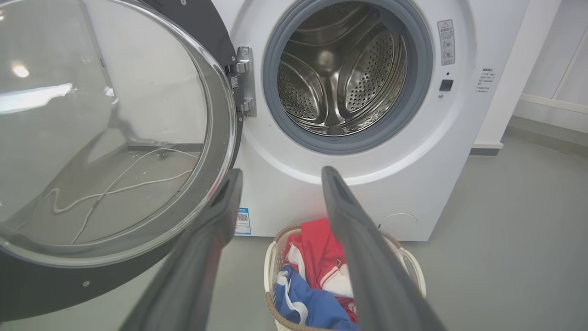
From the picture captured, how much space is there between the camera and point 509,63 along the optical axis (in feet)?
3.048

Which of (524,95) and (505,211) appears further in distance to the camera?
(524,95)

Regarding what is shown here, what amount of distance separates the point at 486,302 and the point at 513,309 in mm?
64

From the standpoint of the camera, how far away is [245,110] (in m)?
0.468

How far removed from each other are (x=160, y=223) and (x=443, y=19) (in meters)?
0.584

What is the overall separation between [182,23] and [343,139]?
1.268 feet

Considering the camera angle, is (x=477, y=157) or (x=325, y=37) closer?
(x=325, y=37)

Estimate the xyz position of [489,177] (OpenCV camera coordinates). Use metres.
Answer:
(0.890, 0.084, 0.980)

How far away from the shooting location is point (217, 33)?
349 mm

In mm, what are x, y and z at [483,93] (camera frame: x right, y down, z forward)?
(383, -132, 434)

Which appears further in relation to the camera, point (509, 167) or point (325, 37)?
point (509, 167)

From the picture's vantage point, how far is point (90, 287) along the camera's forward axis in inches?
11.58

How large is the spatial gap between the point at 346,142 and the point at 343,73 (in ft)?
1.247

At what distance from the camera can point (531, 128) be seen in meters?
1.297

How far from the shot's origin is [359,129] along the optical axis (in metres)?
0.543

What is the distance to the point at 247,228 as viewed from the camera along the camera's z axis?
66.2cm

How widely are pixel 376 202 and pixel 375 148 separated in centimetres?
15.1

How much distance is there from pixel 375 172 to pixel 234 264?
0.459 m

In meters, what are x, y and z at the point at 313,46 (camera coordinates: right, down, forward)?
(0.074, -0.381, 0.755)

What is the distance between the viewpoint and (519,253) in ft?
2.114

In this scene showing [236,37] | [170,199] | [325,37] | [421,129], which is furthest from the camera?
[325,37]

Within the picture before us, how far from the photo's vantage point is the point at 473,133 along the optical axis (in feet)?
1.566

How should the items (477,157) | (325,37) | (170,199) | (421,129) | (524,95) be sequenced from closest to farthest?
(170,199), (421,129), (325,37), (477,157), (524,95)
